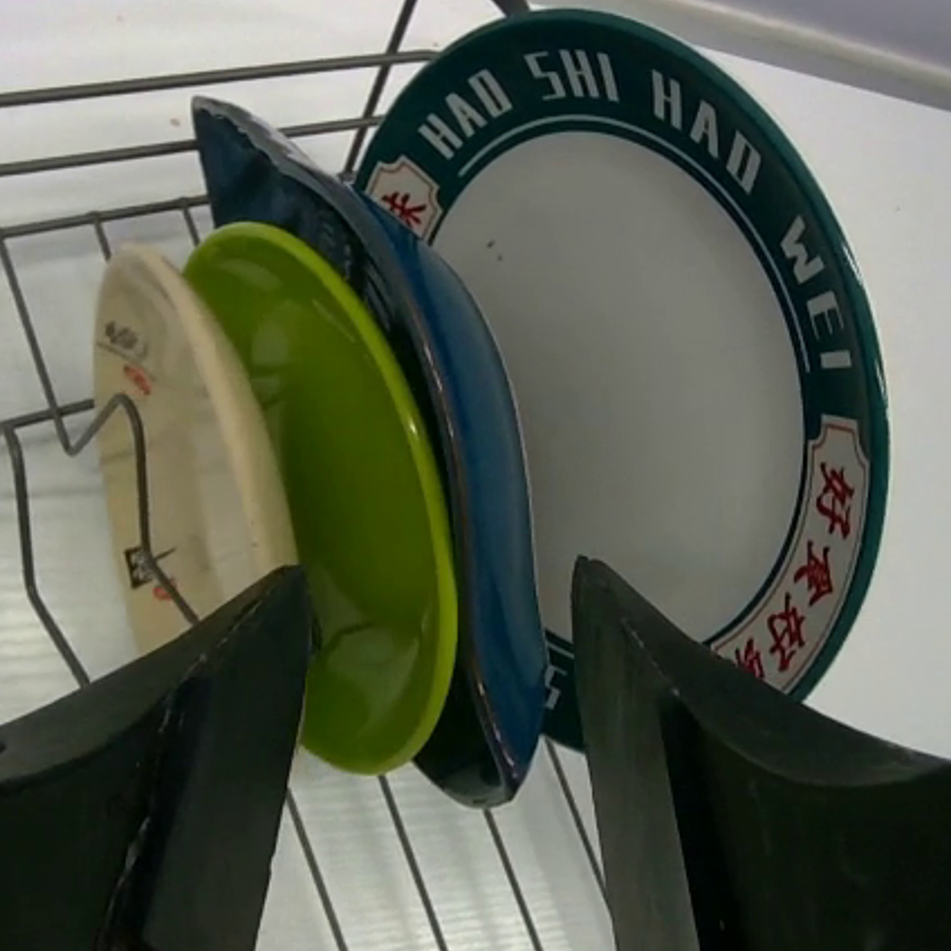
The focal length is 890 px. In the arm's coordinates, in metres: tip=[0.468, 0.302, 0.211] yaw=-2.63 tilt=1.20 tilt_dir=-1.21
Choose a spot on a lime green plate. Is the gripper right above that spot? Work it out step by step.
Lime green plate: pixel (344, 422)
Where the gripper would land: (354, 625)
Error right in the picture ≈ -0.008 m
Error up in the picture ≈ 0.041 m
Picture right, in the arm's axes = (cos(yaw), sin(yaw)) = (cos(-2.63), sin(-2.63)) = (-0.872, -0.490)
Picture up, in the arm's axes = (-sin(yaw), cos(yaw)) = (0.490, -0.872)
Move = error right * picture right + error up * picture up = -0.008 * (-0.872, -0.490) + 0.041 * (0.490, -0.872) = (0.027, -0.032) m
New position = tip + move = (0.468, 0.302) + (0.027, -0.032) = (0.495, 0.270) m
Length of the move = sqrt(0.027^2 + (-0.032)^2) = 0.042 m
Lined up (within 0.02 m)? 0.042 >= 0.02, so no
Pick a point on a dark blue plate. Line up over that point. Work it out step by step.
Dark blue plate: pixel (478, 752)
Where the gripper would land: (354, 625)
Error right in the picture ≈ 0.028 m
Error up in the picture ≈ -0.028 m
Picture right, in the arm's axes = (cos(yaw), sin(yaw)) = (cos(-2.63), sin(-2.63)) = (-0.872, -0.490)
Picture up, in the arm's axes = (-sin(yaw), cos(yaw)) = (0.490, -0.872)
Move = error right * picture right + error up * picture up = 0.028 * (-0.872, -0.490) + (-0.028) * (0.490, -0.872) = (-0.038, 0.011) m
New position = tip + move = (0.468, 0.302) + (-0.038, 0.011) = (0.430, 0.313) m
Length of the move = sqrt((-0.038)^2 + 0.011^2) = 0.040 m
Lined up before moving (within 0.02 m)? 0.040 >= 0.02, so no
